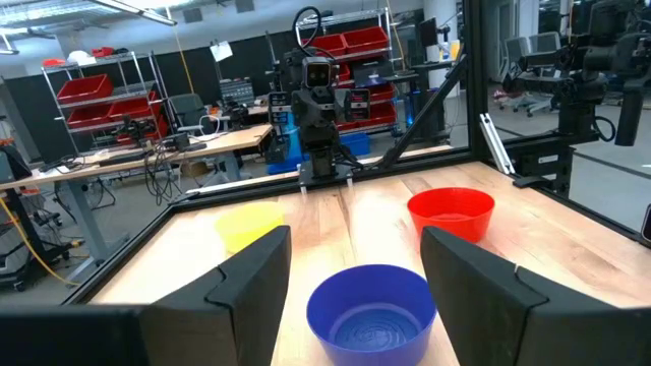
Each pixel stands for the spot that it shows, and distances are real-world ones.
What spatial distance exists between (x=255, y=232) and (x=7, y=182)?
253.1cm

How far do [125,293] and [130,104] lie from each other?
4.63 m

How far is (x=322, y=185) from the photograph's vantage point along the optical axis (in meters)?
0.77

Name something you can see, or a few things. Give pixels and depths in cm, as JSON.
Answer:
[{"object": "dark blue bowl", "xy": [371, 311], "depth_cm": 35.0}]

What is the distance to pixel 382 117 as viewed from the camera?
4.41 metres

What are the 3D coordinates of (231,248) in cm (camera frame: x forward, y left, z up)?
(52.7, 15.5, -10.0)

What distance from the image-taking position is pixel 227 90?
4.62 metres

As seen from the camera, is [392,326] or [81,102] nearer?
[392,326]

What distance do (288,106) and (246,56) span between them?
459.6cm

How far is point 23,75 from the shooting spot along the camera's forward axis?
4.51m

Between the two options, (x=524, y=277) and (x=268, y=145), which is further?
(x=268, y=145)

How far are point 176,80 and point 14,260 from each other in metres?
3.07

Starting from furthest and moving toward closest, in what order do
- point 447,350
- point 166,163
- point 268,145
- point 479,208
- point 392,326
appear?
point 268,145, point 166,163, point 479,208, point 392,326, point 447,350

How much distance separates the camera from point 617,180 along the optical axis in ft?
8.92

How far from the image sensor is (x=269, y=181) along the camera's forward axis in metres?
0.84

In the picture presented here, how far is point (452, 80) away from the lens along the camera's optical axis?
0.73 m

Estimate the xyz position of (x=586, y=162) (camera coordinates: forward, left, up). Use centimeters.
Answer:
(320.3, -253.9, 23.4)

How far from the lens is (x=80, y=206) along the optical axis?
8.409ft
